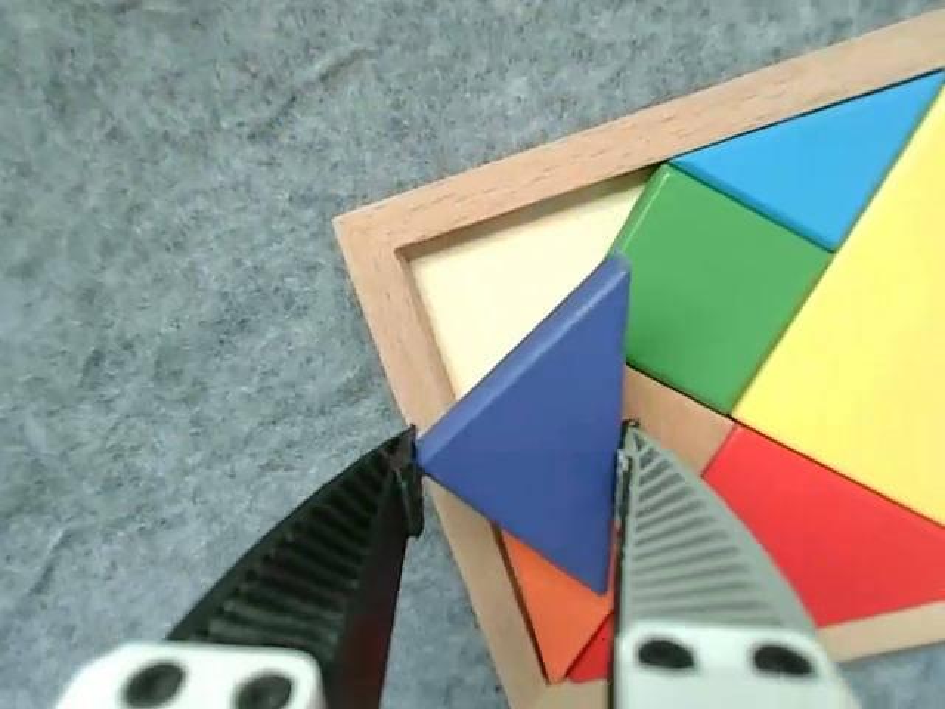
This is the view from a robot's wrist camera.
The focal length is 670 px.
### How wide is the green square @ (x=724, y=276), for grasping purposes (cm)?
3.5 cm

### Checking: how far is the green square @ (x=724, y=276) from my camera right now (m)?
0.122 m

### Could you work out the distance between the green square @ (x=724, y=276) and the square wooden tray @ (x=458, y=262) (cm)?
5.1 cm

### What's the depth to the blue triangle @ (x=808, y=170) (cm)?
11.8 cm

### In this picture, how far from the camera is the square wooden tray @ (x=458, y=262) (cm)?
13.5 cm

